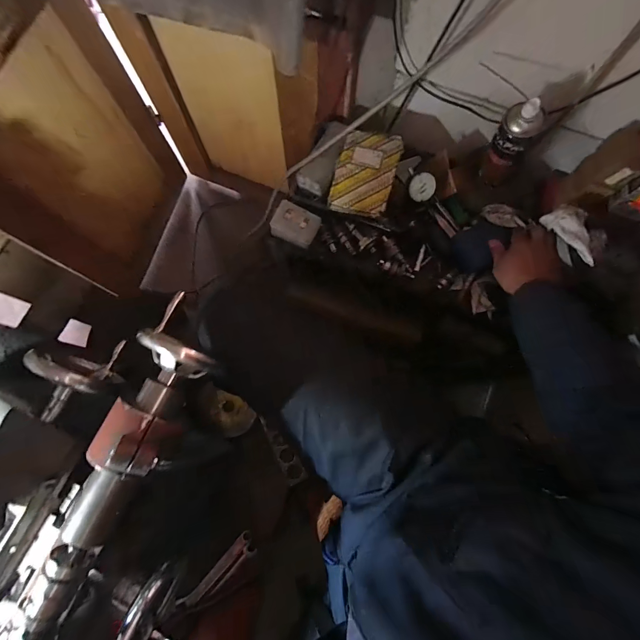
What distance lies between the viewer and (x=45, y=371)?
1.395ft

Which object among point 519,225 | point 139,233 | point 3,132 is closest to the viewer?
point 519,225

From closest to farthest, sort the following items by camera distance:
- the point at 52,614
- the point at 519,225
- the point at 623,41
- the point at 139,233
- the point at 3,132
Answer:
the point at 52,614 < the point at 623,41 < the point at 519,225 < the point at 3,132 < the point at 139,233

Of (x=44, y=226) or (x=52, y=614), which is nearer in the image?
(x=52, y=614)

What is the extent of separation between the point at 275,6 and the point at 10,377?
0.724m

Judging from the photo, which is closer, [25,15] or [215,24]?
[215,24]

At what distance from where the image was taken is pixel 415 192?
60.0 cm

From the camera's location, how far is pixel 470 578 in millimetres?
193

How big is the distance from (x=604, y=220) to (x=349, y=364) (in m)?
0.598

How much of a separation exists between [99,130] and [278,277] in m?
0.655

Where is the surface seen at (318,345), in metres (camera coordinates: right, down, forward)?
(-0.004, 0.070, 0.853)

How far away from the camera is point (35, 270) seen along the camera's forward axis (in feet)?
2.233

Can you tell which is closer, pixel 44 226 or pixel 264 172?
pixel 44 226

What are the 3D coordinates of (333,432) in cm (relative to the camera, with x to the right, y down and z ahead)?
(1.8, 14.5, 40.4)

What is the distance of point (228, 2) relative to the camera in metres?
0.466

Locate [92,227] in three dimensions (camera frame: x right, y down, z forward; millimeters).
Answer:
(-671, -271, 927)

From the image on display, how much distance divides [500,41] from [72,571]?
38.37 inches

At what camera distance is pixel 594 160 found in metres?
0.577

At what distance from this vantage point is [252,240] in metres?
0.745

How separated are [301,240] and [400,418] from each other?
532 mm

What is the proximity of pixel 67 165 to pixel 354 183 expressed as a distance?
0.768m

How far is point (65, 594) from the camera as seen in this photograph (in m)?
0.308

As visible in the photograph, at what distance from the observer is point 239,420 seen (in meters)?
0.875
